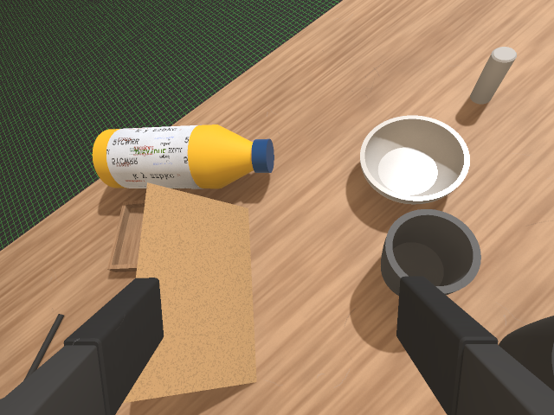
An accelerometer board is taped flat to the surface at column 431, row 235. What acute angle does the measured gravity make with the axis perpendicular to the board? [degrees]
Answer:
86
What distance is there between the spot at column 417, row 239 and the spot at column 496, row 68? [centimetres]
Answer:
16
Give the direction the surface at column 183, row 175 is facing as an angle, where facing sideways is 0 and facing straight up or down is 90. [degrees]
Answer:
23
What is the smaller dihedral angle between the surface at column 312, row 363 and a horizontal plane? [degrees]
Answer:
0
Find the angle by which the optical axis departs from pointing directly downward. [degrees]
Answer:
27
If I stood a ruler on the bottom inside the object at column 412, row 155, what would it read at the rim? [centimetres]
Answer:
2
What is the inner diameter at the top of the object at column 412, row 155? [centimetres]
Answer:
7
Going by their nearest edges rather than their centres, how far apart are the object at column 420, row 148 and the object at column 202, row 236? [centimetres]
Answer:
11
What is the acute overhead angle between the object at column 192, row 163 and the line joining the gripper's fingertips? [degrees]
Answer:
7
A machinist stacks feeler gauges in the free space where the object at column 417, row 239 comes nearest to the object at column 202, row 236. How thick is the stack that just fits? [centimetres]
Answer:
10
